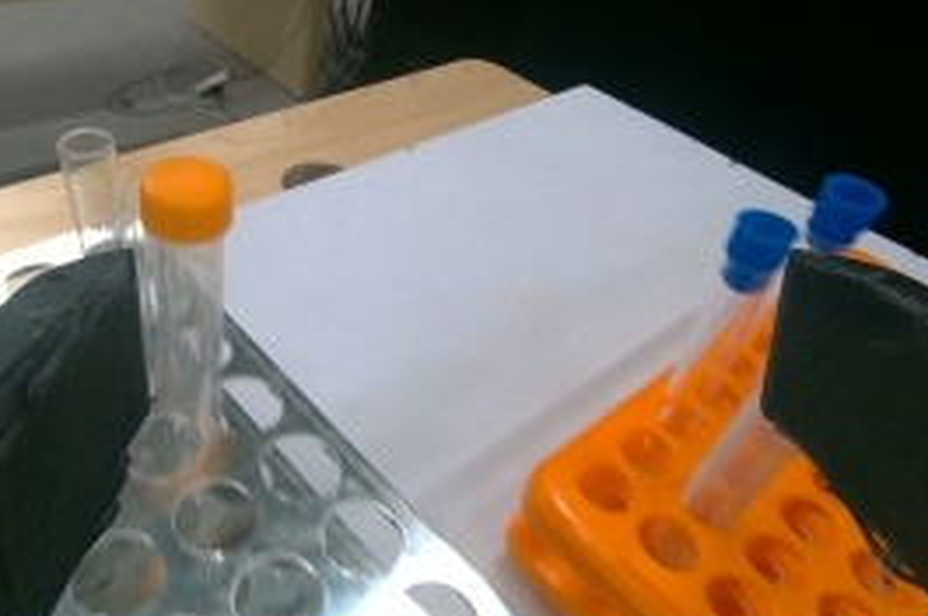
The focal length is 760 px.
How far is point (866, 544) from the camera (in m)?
0.221
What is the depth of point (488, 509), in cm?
26.9
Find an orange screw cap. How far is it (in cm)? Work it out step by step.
Location: (183, 180)
Edge pixels: (141, 201), (232, 201)
Apparent size = 232 - 141 = 91 px
Physical size ≈ 2.0 cm
Depth = focal length * physical size / apparent size = 760 * 2.0 / 91 = 16.7 cm
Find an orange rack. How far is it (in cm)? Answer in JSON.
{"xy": [761, 607], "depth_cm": 20.2}
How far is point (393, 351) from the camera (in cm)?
32.3
